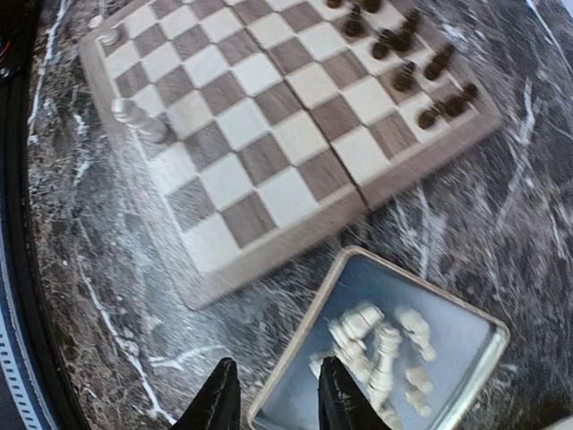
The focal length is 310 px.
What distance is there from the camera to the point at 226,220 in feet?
0.675

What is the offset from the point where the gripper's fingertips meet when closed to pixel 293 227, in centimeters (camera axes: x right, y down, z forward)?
(0.9, -4.4, 10.8)

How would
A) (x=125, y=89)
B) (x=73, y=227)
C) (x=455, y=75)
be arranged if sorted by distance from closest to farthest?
(x=455, y=75), (x=125, y=89), (x=73, y=227)

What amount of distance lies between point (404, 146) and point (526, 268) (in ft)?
0.537

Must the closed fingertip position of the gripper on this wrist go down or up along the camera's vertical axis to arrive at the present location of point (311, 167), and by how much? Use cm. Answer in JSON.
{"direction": "up", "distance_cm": 8.4}

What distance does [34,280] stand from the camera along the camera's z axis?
243 mm

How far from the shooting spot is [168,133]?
0.215 meters

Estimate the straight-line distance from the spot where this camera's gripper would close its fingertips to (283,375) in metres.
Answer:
0.145

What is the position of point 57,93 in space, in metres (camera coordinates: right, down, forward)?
(-0.240, -0.133, 0.257)

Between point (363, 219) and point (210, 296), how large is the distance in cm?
12.4

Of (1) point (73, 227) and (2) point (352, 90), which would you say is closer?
(2) point (352, 90)

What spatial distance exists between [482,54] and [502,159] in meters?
0.109

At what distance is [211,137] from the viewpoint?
0.693 ft

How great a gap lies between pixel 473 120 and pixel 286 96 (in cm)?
14.6

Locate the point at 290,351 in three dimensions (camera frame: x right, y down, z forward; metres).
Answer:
(0.009, 0.100, 0.210)

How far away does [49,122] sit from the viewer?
0.255m

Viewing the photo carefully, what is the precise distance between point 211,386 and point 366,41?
243mm

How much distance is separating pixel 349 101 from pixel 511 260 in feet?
0.631

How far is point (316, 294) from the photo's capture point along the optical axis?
0.222m

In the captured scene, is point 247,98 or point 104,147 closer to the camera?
point 247,98

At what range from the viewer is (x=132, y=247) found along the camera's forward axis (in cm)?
23.6

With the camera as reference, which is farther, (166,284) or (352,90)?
(166,284)

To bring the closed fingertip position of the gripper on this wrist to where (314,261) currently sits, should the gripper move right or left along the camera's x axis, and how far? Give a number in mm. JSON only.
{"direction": "right", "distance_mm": 27}

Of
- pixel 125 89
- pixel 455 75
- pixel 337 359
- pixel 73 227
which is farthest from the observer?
pixel 73 227

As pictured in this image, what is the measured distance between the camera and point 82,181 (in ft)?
0.803

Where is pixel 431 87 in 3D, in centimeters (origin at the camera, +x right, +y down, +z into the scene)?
(11.8, -9.8, 20.2)

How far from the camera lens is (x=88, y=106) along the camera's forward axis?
9.89 inches
